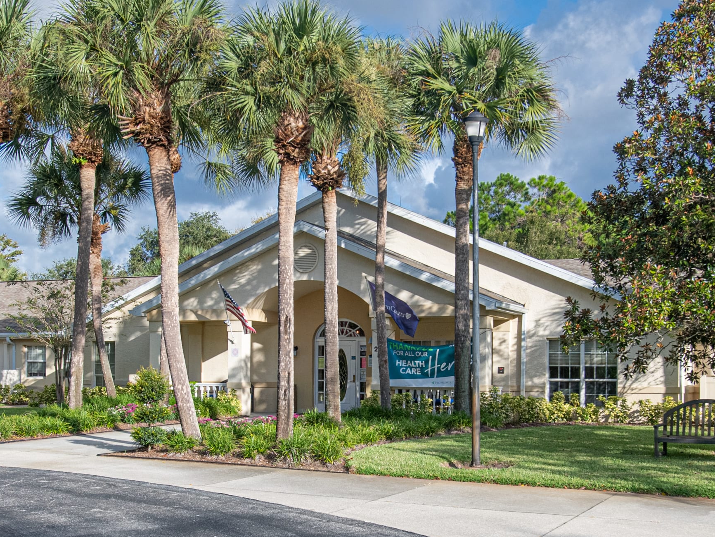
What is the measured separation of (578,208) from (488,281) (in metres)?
28.7

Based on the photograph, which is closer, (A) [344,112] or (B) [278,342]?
(A) [344,112]

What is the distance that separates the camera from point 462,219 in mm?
18837

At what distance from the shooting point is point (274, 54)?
48.5 feet

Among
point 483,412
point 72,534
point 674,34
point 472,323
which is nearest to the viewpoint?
point 72,534

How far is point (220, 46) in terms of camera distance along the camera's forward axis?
14839 mm

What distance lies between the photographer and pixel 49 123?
19.2 meters

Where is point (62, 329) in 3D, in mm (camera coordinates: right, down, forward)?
(-9179, 1883, 26845)

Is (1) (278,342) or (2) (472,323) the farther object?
(1) (278,342)

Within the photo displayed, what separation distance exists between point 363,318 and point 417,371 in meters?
3.79

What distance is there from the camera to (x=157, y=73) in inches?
589

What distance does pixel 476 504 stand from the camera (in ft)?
35.1

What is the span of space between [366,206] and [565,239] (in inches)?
974

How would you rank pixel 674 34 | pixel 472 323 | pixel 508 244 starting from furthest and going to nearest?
pixel 508 244 > pixel 472 323 > pixel 674 34

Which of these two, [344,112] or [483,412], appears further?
[483,412]

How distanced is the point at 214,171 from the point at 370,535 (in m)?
14.3

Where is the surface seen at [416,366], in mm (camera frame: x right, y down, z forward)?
(1451, 2432, 21659)

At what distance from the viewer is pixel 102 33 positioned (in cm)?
1448

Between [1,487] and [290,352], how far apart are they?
17.7 feet

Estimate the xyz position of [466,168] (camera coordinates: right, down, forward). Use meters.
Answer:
(2.40, -2.20, 19.36)

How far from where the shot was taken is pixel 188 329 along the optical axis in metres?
25.3

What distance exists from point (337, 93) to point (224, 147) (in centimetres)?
265

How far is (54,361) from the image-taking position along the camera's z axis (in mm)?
30197
